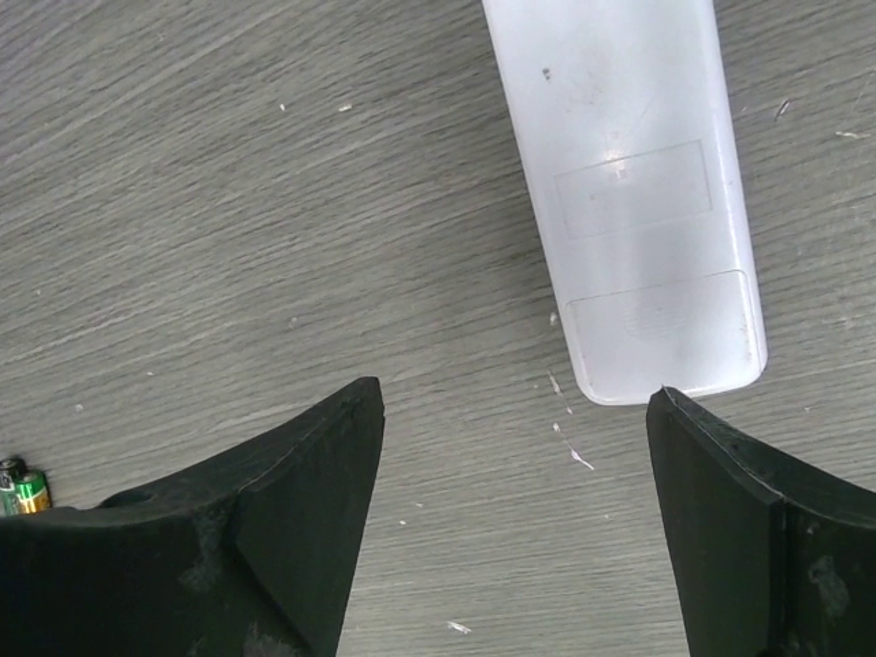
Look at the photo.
The fingertips would draw level with the green-yellow battery at pixel (x=33, y=496) after a forward move of 2.6 centimetres.
Centering the tool tip on the small white plastic rectangle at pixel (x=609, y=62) calls for a sideways translation of 2.3 centimetres to the right.
The left/right gap between the gripper fingers and the green-yellow battery at pixel (x=33, y=496) measures 21.7 centimetres to the left.
Projected onto the approach axis, the distance from the fingertips to the small white plastic rectangle comes to 6.0 centimetres.
